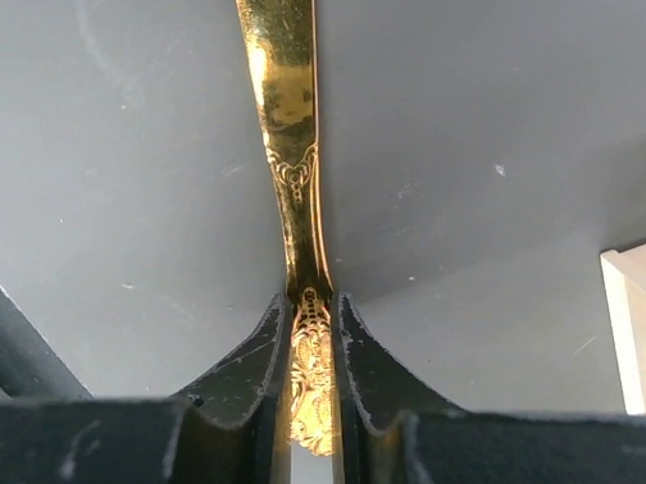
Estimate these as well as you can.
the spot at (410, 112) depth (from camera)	12.6 cm
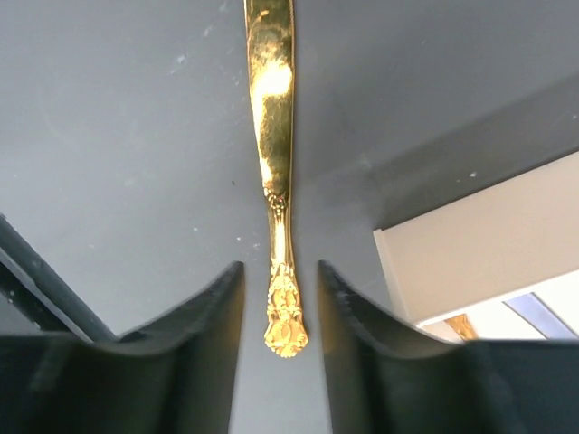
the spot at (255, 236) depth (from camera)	18.5 cm
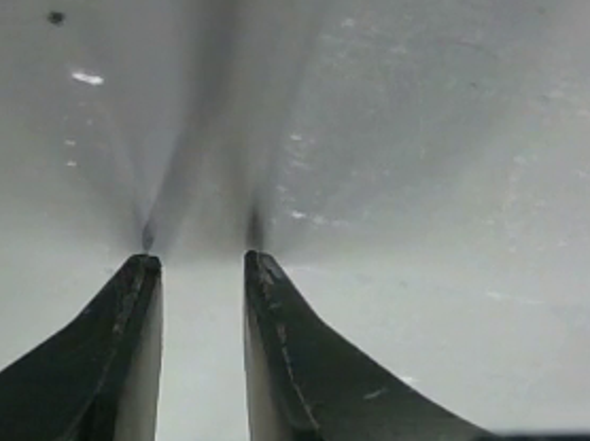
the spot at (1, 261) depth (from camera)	15.2 cm
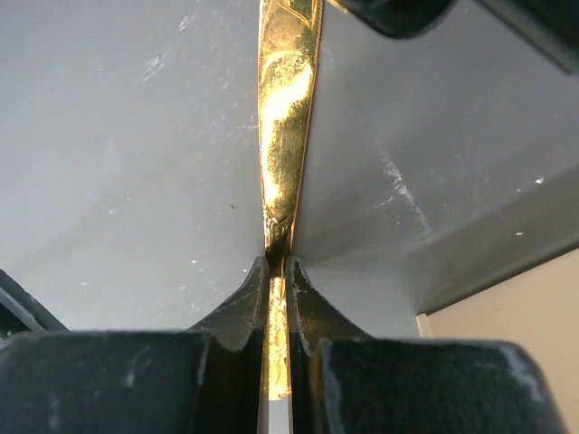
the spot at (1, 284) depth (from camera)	18.3 cm
